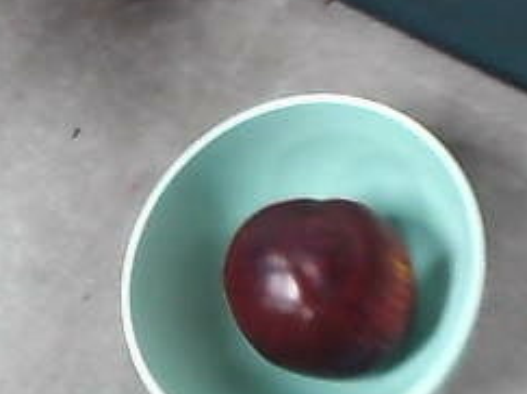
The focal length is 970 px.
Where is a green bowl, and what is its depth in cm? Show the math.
Pixel: (319, 146)
Opposite edges: (124, 277), (484, 277)
Apparent size = 484 − 124 = 360 px
True size ≈ 11.9 cm
Distance from the camera = focal length × true size / apparent size = 970 × 11.9 / 360 = 32.1 cm
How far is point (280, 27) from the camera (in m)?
0.40
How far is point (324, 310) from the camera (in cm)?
29.4
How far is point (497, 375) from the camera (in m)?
0.33
